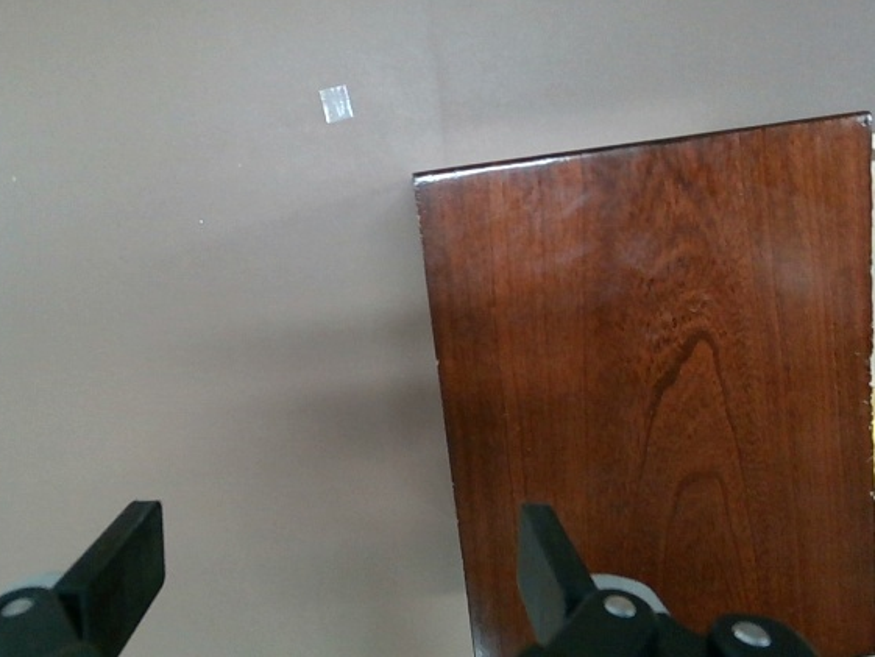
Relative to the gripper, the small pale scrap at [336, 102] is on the left.
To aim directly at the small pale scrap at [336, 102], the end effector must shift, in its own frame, up.
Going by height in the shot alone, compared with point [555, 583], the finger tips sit higher.
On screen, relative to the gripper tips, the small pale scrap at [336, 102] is higher.
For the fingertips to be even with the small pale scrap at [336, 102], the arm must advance 396 millimetres.
